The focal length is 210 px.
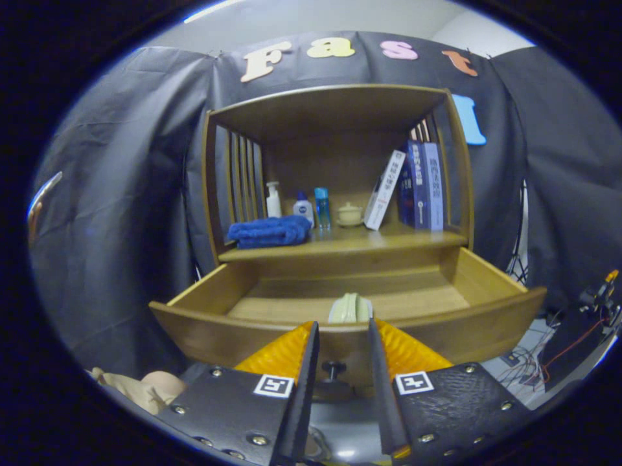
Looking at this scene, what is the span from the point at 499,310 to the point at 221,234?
0.52 m

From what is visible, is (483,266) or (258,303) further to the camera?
(258,303)

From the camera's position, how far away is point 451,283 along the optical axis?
0.39 meters

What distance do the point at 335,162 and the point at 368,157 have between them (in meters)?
0.12

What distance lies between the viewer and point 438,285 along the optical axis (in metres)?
0.40

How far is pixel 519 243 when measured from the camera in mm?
732

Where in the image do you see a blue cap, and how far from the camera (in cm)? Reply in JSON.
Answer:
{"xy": [302, 196], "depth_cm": 68.3}

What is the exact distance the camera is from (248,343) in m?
0.20

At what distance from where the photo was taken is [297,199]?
29.73 inches

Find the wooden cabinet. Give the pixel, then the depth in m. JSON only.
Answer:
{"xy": [339, 195], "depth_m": 0.728}

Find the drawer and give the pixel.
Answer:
[339, 323]

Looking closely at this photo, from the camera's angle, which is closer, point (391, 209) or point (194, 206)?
point (391, 209)

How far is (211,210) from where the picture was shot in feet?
1.42

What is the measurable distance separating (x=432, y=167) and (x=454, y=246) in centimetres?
23.1

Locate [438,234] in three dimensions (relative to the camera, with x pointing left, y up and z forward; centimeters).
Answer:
(-28.6, -0.2, 41.7)

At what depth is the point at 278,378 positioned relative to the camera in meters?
0.07

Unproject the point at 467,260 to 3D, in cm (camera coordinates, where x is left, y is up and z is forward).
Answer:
(-29.7, -5.9, 32.4)

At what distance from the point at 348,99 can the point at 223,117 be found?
0.32 m

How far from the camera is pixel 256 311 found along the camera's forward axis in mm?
419

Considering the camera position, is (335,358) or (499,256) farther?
(499,256)
